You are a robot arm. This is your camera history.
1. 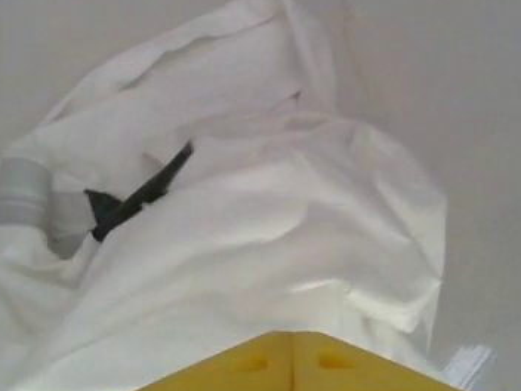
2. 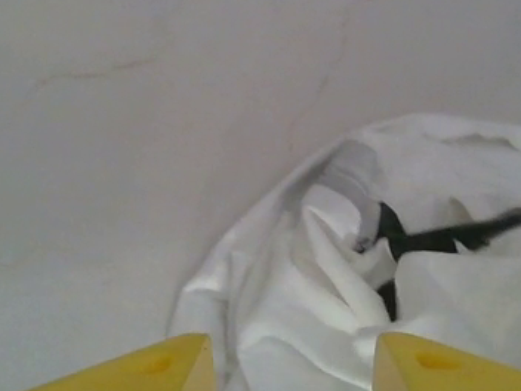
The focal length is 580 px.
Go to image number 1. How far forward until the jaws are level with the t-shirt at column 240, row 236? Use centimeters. 16.7
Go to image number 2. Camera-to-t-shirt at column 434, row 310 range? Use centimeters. 27.5
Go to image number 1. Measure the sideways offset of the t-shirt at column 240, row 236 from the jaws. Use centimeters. 2.4 to the left
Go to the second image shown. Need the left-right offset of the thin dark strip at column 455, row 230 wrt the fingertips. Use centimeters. 8.8 to the right
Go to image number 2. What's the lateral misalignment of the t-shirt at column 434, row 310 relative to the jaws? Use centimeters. 6.8 to the right
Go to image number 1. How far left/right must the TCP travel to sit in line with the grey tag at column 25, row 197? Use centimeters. 14.1 to the left
